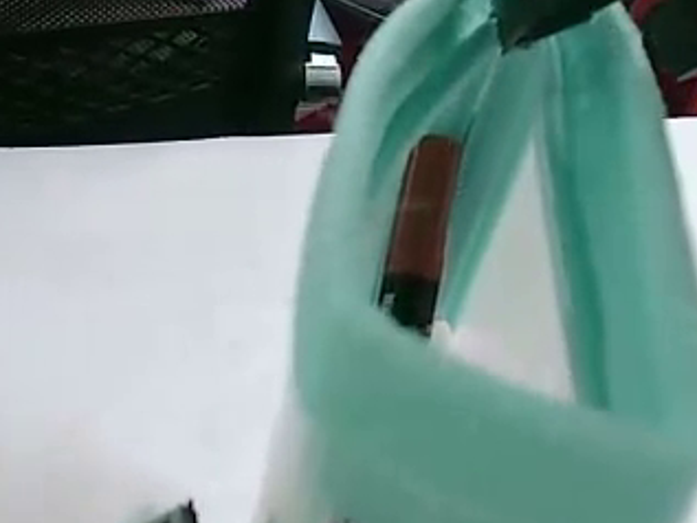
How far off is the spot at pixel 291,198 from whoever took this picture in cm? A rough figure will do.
roughly 44 centimetres
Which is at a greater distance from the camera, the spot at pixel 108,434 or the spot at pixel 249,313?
the spot at pixel 249,313
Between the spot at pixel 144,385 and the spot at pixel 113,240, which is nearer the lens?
the spot at pixel 144,385
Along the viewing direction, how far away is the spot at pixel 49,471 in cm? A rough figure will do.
roughly 31 centimetres
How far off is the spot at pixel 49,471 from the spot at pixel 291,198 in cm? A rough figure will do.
roughly 17 centimetres
